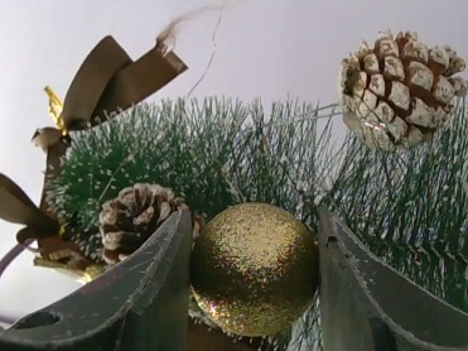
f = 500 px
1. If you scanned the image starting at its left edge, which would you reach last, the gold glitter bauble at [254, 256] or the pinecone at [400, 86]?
the pinecone
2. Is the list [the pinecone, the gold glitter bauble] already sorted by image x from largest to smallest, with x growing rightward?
yes
